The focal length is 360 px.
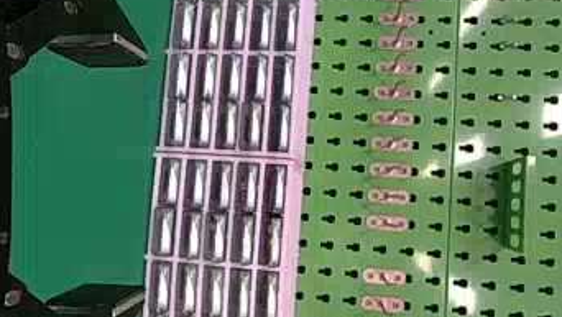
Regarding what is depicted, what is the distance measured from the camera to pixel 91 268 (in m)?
0.447

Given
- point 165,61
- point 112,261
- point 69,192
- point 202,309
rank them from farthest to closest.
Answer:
point 165,61 → point 202,309 → point 112,261 → point 69,192

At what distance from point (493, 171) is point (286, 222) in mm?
400

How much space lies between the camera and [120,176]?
497 millimetres

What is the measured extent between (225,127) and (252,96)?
63 millimetres

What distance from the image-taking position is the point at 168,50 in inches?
23.50

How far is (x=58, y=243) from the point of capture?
15.66 inches

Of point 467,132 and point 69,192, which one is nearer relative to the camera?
point 69,192

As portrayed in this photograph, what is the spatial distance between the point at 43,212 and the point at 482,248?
658 millimetres

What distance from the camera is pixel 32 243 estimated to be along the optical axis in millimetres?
365

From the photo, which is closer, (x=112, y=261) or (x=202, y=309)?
(x=112, y=261)

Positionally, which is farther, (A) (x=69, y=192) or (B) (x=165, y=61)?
(B) (x=165, y=61)

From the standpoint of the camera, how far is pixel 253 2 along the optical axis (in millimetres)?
580

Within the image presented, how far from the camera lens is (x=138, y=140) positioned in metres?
0.536

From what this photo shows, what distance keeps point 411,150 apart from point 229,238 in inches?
14.60

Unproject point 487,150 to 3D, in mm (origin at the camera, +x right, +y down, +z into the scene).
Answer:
(394, -16, 648)

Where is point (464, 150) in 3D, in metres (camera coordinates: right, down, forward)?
(0.354, -0.016, 0.658)

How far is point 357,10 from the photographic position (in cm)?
70.8

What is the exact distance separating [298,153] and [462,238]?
34.0 cm

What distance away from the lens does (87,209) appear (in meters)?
0.440

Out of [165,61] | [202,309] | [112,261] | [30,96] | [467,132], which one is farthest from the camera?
[467,132]

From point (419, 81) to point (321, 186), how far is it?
10.90 inches

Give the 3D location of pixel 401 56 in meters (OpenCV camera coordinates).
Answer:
(0.232, -0.195, 0.672)
